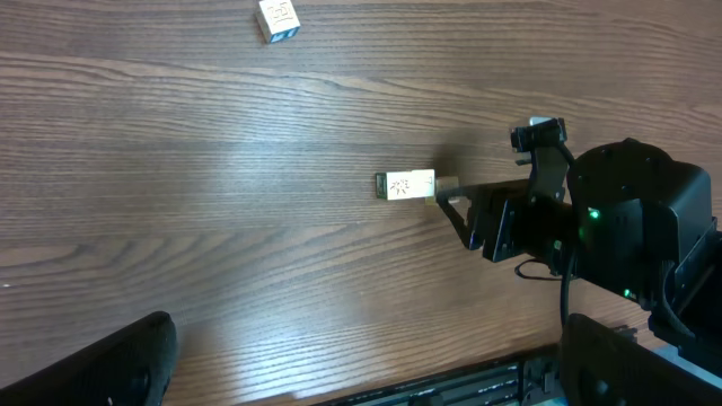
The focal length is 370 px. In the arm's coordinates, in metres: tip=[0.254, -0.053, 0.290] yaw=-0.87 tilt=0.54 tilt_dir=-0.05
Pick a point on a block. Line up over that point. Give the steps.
Block: at (399, 185)
Where the gripper would land: (250, 215)
Offset right in the image ~ 0.153 m
Offset up in the image ~ 0.033 m
Image right, in the arm's axes = (cos(yaw), sin(yaw)) = (cos(-0.87), sin(-0.87)) = (0.645, -0.764)
Image up, in the arm's axes = (-sin(yaw), cos(yaw)) = (0.764, 0.645)
Move = offset right * image right + offset up * image up = 0.153 * (0.645, -0.764) + 0.033 * (0.764, 0.645) = (0.124, -0.096) m
New position = tip + move = (0.254, -0.053) + (0.124, -0.096) = (0.378, -0.149) m
Distance to move = sqrt(0.124**2 + (-0.096)**2) = 0.157 m
Lined up before moving (within 0.02 m)? 0.157 >= 0.02, so no
